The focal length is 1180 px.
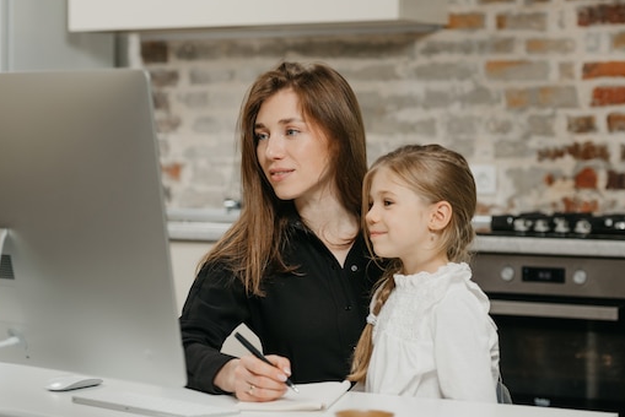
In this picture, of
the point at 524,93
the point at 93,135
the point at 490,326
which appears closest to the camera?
the point at 93,135

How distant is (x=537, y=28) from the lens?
152 inches

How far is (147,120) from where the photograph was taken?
5.00 feet

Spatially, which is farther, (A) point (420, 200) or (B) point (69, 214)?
(A) point (420, 200)

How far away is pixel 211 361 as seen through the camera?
2051 mm

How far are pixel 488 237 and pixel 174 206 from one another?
1.42 m

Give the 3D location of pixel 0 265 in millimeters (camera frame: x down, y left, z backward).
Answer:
(84, 460, -1738)

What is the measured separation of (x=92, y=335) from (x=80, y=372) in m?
0.08

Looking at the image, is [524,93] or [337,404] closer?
[337,404]

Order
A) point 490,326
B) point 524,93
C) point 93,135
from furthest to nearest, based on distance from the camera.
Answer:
1. point 524,93
2. point 490,326
3. point 93,135

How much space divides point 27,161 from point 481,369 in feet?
2.75

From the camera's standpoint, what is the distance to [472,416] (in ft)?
5.76

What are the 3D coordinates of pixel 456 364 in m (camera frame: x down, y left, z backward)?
(0.26, -0.24, -1.99)

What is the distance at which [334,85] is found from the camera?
2.37 meters

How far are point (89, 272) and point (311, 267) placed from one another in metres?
0.76

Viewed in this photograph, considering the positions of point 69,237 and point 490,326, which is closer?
point 69,237

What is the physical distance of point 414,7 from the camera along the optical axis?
12.3 feet

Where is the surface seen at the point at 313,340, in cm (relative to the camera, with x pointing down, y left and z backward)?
(26, 0, -231)

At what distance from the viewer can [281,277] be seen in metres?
2.34

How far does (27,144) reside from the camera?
5.42 feet

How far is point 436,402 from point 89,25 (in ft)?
8.44

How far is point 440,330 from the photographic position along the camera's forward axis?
2.03 meters

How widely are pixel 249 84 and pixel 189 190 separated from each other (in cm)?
45
